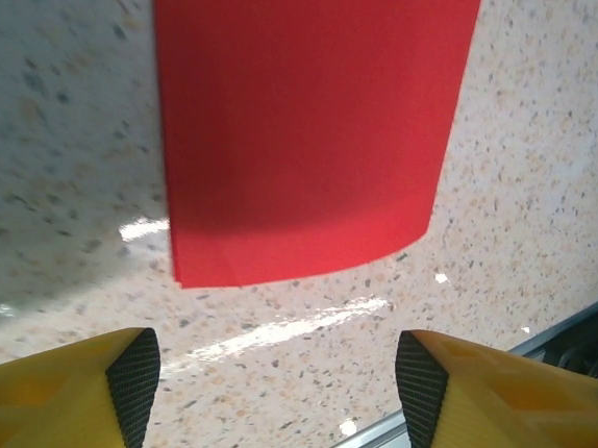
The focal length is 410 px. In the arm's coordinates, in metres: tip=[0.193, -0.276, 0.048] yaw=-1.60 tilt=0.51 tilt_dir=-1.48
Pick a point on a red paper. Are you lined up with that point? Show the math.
Red paper: pixel (310, 64)
Spot straight below the gripper: (216, 268)
Error right in the picture ≈ 0.031 m
Error up in the picture ≈ 0.058 m
Picture right, in the arm's axes = (cos(yaw), sin(yaw)) = (cos(-1.60), sin(-1.60)) = (-0.029, -1.000)
Picture up, in the arm's axes = (-sin(yaw), cos(yaw)) = (1.000, -0.029)
Move = error right × picture right + error up × picture up = 0.031 × (-0.029, -1.000) + 0.058 × (1.000, -0.029) = (0.057, -0.033) m
Goal = tip + move = (0.193, -0.276) + (0.057, -0.033) = (0.250, -0.309) m
Length of the move = √(0.057² + (-0.033)²) = 0.066 m
Lined up (within 0.02 m)? 0.066 ≥ 0.02, so no
